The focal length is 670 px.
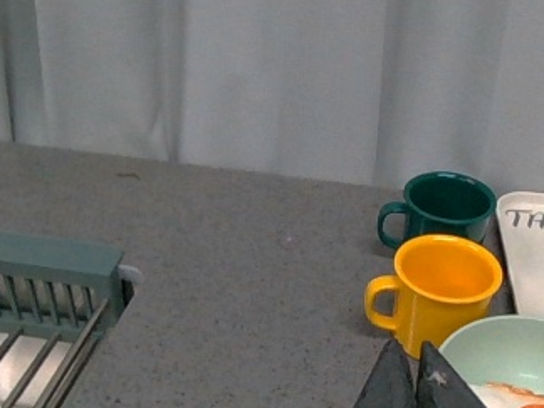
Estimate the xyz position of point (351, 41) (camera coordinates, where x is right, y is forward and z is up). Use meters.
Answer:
(0.073, 0.613, 0.147)

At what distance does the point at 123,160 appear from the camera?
74.6 cm

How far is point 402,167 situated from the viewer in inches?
26.69

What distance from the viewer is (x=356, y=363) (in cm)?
47.1

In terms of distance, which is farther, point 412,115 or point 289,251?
point 412,115

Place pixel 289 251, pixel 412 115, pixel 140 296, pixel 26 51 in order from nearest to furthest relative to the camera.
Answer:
pixel 140 296
pixel 289 251
pixel 412 115
pixel 26 51

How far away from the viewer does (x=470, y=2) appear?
57.9 centimetres

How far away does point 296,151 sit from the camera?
2.271ft

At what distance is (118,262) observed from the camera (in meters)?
0.579

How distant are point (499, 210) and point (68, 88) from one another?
44.9cm

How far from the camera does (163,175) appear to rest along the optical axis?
0.716 m

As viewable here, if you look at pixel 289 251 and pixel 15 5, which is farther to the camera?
pixel 15 5

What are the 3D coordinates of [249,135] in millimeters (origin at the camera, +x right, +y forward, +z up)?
(-22, 697, 70)

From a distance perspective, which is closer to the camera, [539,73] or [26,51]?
[539,73]

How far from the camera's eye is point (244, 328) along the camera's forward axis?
506 millimetres

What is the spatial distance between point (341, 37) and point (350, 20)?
0.018 meters

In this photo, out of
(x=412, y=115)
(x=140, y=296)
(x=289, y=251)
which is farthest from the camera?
(x=412, y=115)

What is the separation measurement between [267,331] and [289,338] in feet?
0.058

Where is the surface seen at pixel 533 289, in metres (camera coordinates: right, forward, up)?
(0.218, 0.539, -0.071)

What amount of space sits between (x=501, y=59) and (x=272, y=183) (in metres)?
0.255

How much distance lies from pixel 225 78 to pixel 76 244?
0.698 ft

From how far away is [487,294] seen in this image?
430 mm

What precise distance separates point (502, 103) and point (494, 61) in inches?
1.54
